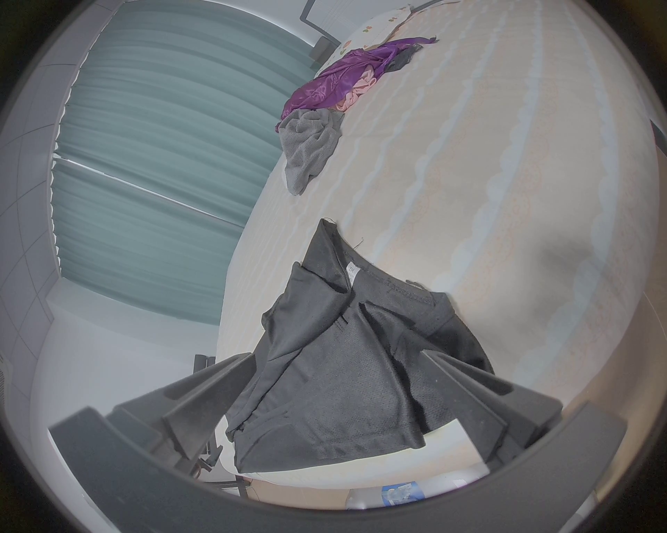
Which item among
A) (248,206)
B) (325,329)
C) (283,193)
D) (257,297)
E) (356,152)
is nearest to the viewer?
(325,329)

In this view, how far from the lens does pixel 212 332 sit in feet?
7.437

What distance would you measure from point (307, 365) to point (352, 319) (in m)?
0.098

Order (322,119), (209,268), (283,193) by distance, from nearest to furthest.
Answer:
(322,119) → (283,193) → (209,268)

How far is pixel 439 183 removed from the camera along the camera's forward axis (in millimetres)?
136

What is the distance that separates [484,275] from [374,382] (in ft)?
0.345

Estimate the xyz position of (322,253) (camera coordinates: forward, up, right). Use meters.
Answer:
(0.221, 0.016, -0.013)

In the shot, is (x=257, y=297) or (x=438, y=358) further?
(x=257, y=297)

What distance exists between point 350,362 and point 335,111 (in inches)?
21.33

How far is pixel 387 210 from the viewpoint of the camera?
0.593ft

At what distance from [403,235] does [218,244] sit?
196.3 centimetres

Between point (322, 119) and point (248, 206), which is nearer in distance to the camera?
point (322, 119)

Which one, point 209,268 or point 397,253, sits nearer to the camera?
point 397,253

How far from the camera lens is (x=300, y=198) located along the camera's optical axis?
15.68 inches

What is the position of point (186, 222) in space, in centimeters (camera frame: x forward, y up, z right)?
(141.0, 42.7, -141.0)

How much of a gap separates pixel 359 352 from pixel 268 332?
0.202m

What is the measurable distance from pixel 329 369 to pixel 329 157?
1.240ft

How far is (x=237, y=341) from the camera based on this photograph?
509 mm

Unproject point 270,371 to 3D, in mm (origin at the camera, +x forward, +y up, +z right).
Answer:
(247, -162, -97)

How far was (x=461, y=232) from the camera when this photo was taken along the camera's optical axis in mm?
112

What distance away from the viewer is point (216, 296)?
2054mm

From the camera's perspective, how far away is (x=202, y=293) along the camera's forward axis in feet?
6.398

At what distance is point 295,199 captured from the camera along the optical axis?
1.401 ft
